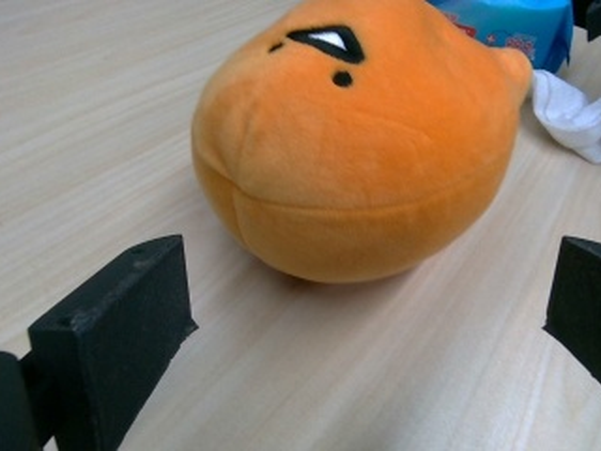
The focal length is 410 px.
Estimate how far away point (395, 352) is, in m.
0.171
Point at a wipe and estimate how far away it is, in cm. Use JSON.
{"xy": [526, 25], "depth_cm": 32.0}
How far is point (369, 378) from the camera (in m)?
0.163
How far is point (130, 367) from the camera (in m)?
0.071
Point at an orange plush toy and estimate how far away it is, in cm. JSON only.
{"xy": [355, 126], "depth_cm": 11.9}
